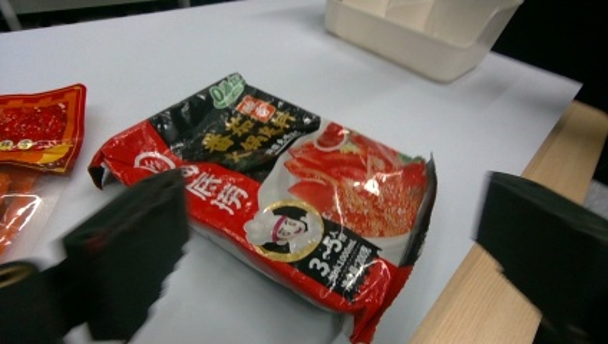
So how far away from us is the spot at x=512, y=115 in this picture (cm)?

36.0

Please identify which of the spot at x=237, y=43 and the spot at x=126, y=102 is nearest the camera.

spot at x=126, y=102

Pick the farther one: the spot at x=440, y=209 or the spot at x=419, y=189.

spot at x=440, y=209

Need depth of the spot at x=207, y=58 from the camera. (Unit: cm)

37.0

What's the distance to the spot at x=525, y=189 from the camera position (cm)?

7.7

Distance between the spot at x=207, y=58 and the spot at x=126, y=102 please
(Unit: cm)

12.0

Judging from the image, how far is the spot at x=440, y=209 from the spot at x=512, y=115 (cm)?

20.8

